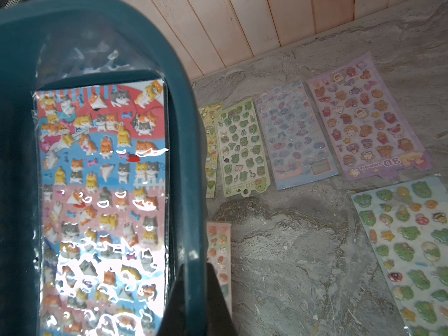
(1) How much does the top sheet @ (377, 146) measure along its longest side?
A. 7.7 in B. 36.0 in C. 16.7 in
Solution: A
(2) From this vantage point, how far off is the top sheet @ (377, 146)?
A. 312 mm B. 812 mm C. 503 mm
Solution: A
